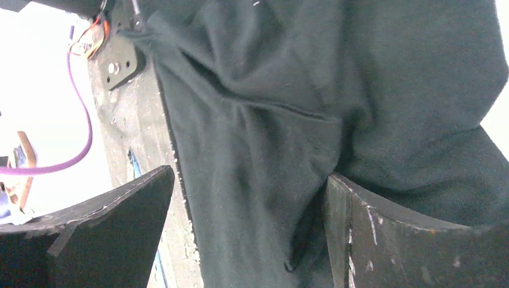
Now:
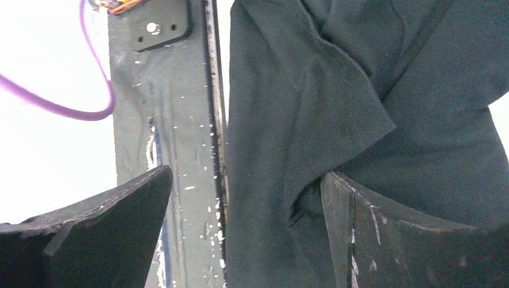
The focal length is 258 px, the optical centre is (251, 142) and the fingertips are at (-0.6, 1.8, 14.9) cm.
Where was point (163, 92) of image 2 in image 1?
[134, 125]
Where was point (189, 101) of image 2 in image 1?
[154, 131]
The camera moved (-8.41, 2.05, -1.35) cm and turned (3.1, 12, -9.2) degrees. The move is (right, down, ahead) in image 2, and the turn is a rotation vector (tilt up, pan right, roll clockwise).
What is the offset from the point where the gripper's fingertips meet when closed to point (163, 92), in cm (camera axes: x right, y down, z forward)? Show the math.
Same point in image 1: (134, 125)
Lens distortion: small
Without the rotation = (134, 125) rotated by (-3.1, -12, 9.2) degrees = (66, 112)
Disparity in x = 66 − 163 = -97 px
Pixels from centre = 66 − 251 = -185 px
Depth = (focal length × move right − pixels from centre × move ahead) / disparity = (258 × (-8.41) − (-185) × (-1.35)) / (-97) = (-2169.78 − 249.75) / (-97) = -2419.53 / (-97) = 24.9 cm
Right of the camera = (x − centre x) × depth / focal length = (163 − 251) × 24.9 / 258 = -8.5 cm
Down from the camera = (y − centre y) × depth / focal length = (92 − 142) × 24.9 / 258 = -4.8 cm
Offset = (right, down, depth) − fingertips = (-8.5, -4.8, 24.9) − (-0.6, 1.8, 14.9) = (-7.9, -6.6, 10.0) cm
Between the fingers? no
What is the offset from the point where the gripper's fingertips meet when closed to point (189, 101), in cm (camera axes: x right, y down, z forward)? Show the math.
Same point in image 1: (154, 131)
Lens distortion: small
Without the rotation = (154, 131) rotated by (-3.1, -12, 9.2) degrees = (89, 123)
Disparity in x = 89 − 189 = -100 px
Pixels from centre = 89 − 251 = -162 px
Depth = (focal length × move right − pixels from centre × move ahead) / disparity = (258 × (-8.41) − (-162) × (-1.35)) / (-100) = (-2169.78 − 218.7) / (-100) = -2388.48 / (-100) = 23.9 cm
Right of the camera = (x − centre x) × depth / focal length = (189 − 251) × 23.9 / 258 = -5.7 cm
Down from the camera = (y − centre y) × depth / focal length = (101 − 142) × 23.9 / 258 = -3.8 cm
Offset = (right, down, depth) − fingertips = (-5.7, -3.8, 23.9) − (-0.6, 1.8, 14.9) = (-5.1, -5.6, 9.0) cm
Between the fingers? no
